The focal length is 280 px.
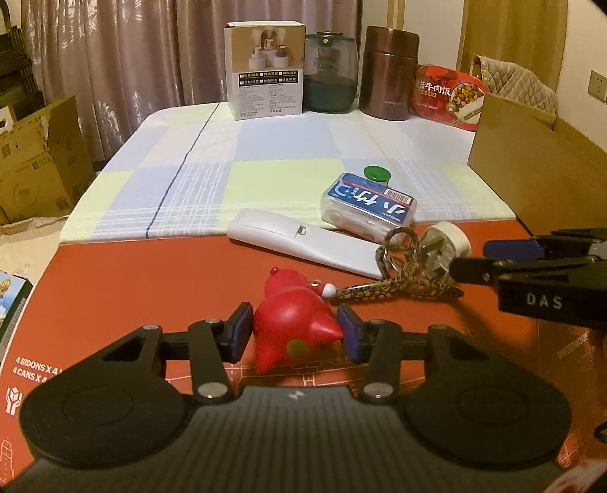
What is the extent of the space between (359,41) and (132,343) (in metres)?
1.506

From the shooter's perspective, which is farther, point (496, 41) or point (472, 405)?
point (496, 41)

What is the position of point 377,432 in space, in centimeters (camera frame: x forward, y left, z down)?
(4.6, -1.7, 3.9)

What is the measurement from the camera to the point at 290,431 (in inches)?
1.88

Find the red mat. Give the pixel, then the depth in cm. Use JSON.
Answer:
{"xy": [133, 277], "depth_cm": 22.0}

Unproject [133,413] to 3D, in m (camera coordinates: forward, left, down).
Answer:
(0.046, 0.036, 0.038)

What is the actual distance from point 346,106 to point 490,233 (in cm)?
38.5

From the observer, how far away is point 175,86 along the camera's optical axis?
46.21 inches

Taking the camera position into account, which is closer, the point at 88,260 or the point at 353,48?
the point at 88,260

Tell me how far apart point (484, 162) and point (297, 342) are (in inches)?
15.50

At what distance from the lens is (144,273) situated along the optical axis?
22.4cm

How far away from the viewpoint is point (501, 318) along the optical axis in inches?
7.46

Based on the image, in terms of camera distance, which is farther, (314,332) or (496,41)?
(496,41)

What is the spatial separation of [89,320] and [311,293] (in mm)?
187

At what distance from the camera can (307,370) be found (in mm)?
167

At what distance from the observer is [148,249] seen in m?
0.245

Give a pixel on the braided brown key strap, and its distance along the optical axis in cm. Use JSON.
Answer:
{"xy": [395, 289], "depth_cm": 20.5}

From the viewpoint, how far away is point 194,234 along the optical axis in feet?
0.857

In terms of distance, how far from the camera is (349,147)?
1.334 feet
